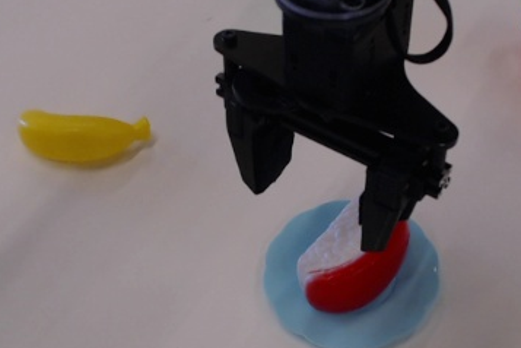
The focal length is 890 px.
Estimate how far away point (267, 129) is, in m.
0.356
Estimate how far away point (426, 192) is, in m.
0.321
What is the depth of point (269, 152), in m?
0.366
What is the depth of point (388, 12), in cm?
30.8
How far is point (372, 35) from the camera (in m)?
0.304
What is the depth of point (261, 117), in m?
0.344
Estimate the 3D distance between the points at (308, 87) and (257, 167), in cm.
6.0
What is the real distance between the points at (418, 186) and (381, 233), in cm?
2.6
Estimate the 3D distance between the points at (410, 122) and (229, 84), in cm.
7.7
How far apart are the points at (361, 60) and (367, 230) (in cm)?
7.2
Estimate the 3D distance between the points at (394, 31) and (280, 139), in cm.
7.7
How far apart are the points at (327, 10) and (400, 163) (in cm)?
6.6
